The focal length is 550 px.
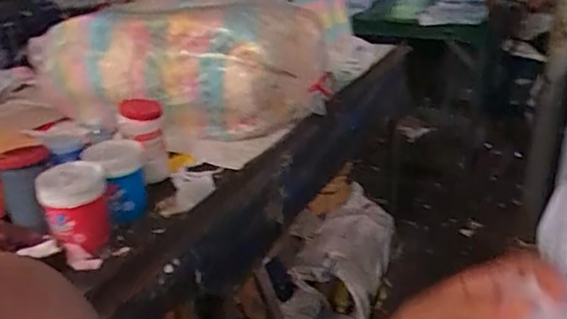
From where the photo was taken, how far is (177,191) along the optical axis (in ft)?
3.87

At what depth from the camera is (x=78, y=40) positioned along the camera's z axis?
134.3cm

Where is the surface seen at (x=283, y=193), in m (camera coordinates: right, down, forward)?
(-0.001, 0.082, 1.318)

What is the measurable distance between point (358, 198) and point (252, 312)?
3.433 feet

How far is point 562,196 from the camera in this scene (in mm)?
1329

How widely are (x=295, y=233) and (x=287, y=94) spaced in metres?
0.98

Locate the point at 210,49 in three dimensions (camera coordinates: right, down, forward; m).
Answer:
(-0.167, -0.250, 1.240)

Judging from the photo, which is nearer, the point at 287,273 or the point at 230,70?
the point at 230,70

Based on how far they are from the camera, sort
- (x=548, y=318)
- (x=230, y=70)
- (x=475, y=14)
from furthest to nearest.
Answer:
1. (x=475, y=14)
2. (x=230, y=70)
3. (x=548, y=318)

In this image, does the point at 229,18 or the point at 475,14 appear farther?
the point at 475,14

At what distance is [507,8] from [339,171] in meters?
1.12

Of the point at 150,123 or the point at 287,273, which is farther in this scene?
the point at 287,273

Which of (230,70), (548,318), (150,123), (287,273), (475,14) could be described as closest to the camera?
(548,318)

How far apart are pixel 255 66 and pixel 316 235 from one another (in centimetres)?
114.3

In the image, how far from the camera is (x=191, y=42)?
1250 mm

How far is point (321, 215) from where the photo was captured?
229.3 centimetres

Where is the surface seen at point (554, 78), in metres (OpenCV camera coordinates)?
(1.275, -0.382, 2.564)

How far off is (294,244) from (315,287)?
0.841 ft

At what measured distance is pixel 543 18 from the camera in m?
2.37

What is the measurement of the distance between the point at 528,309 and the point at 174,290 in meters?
0.86

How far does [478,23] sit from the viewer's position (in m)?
2.75

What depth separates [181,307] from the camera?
3.554ft

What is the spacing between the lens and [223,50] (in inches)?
48.54
